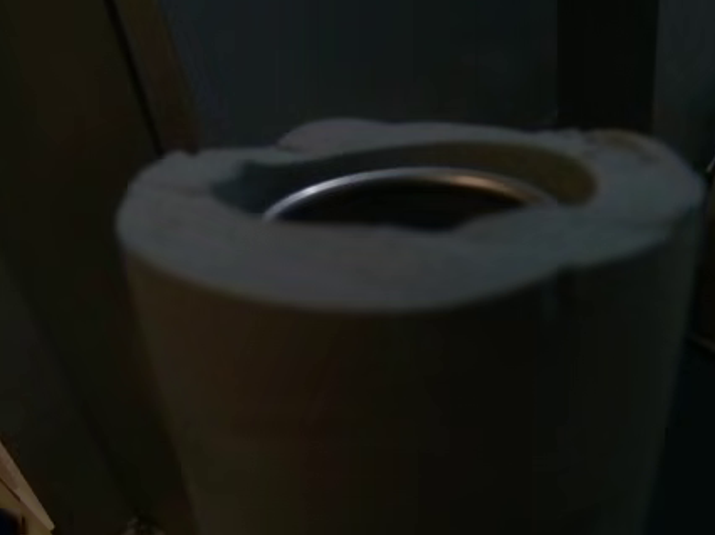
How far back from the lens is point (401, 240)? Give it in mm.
Estimated at 67mm.

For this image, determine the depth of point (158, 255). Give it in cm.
The depth is 6.6cm.

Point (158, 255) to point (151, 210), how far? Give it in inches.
Just about 0.4in.

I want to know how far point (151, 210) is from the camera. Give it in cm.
I'd estimate 7.5cm.

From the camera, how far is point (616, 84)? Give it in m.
It's 0.898m away.

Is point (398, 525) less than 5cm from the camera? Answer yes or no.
no

